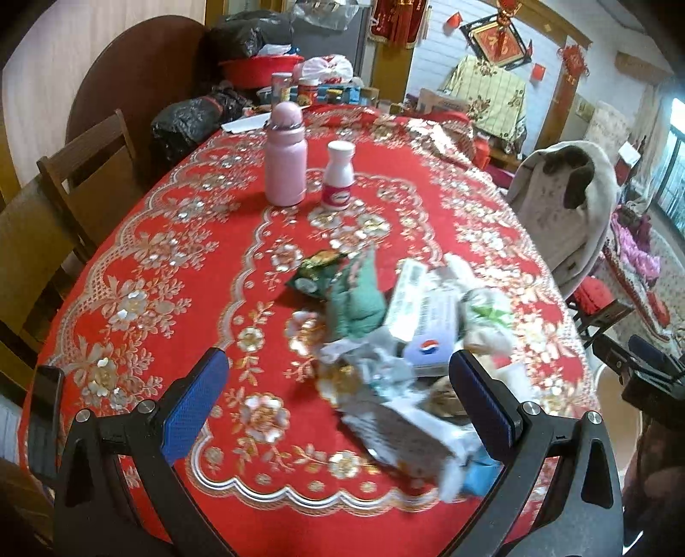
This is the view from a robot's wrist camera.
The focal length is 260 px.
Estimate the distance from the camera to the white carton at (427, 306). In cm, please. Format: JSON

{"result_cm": 27}

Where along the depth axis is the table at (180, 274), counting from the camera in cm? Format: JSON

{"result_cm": 30}

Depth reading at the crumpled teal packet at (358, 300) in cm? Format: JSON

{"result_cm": 24}

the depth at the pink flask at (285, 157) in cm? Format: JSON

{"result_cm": 35}

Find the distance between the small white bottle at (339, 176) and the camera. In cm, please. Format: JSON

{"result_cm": 38}

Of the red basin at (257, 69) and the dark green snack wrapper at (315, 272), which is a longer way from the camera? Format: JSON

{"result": "red basin"}

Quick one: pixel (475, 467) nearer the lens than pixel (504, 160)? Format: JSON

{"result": true}

